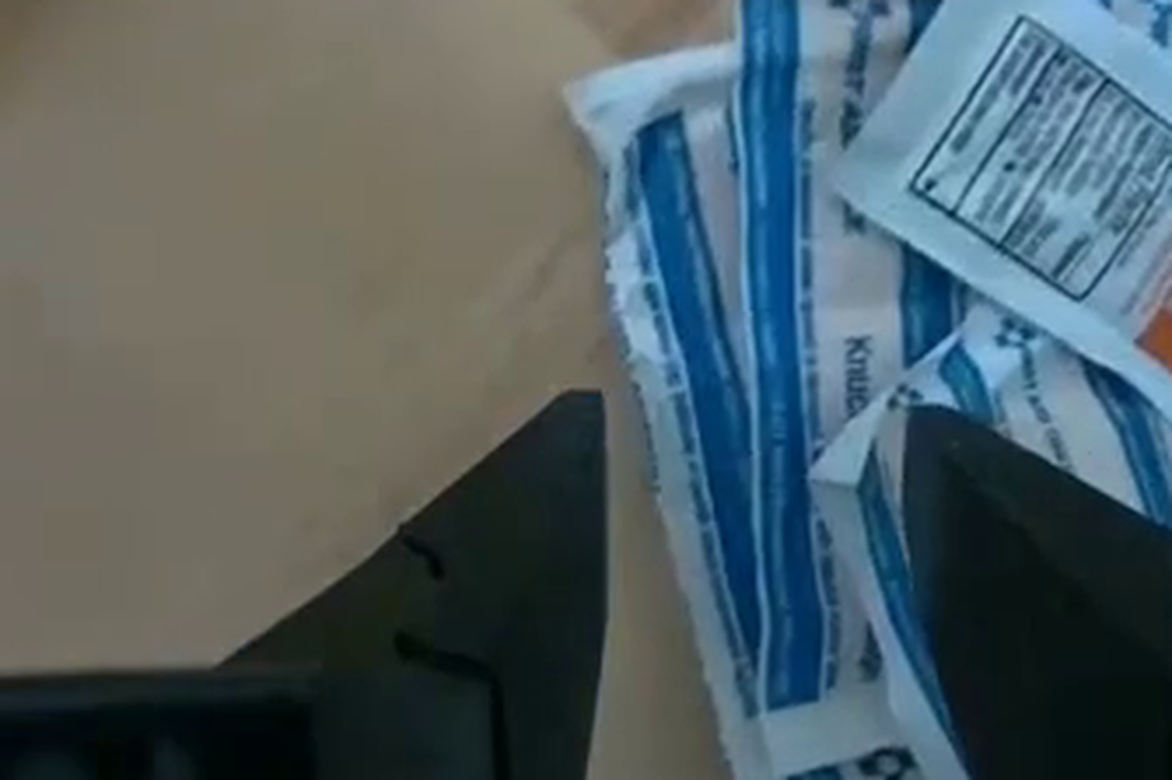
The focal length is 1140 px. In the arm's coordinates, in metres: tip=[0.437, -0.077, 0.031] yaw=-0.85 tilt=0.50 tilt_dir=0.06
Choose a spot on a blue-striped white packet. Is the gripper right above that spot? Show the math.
Blue-striped white packet: pixel (729, 369)
Going straight down, the gripper lands at: (739, 438)
Error right in the picture ≈ -0.001 m
Error up in the picture ≈ 0.008 m
Picture right, in the arm's axes = (cos(yaw), sin(yaw)) = (cos(-0.85), sin(-0.85)) = (0.660, -0.751)
Picture up, in the arm's axes = (-sin(yaw), cos(yaw)) = (0.751, 0.660)
Move = error right × picture right + error up × picture up = -0.001 × (0.660, -0.751) + 0.008 × (0.751, 0.660) = (0.005, 0.006) m
New position = tip + move = (0.437, -0.077) + (0.005, 0.006) = (0.442, -0.071) m
Length of the move = √(0.005² + 0.006²) = 0.008 m
Lined up (within 0.02 m)? 0.008 < 0.02, so yes
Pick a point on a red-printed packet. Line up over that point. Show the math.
Red-printed packet: pixel (1100, 187)
Going straight down, the gripper lands at: (739, 438)
Error right in the picture ≈ 0.041 m
Error up in the picture ≈ 0.027 m
Picture right, in the arm's axes = (cos(yaw), sin(yaw)) = (cos(-0.85), sin(-0.85)) = (0.660, -0.751)
Picture up, in the arm's axes = (-sin(yaw), cos(yaw)) = (0.751, 0.660)
Move = error right × picture right + error up × picture up = 0.041 × (0.660, -0.751) + 0.027 × (0.751, 0.660) = (0.047, -0.013) m
New position = tip + move = (0.437, -0.077) + (0.047, -0.013) = (0.484, -0.090) m
Length of the move = √(0.047² + (-0.013)²) = 0.049 m
Lined up to begin with (within 0.02 m)? 0.049 ≥ 0.02, so no
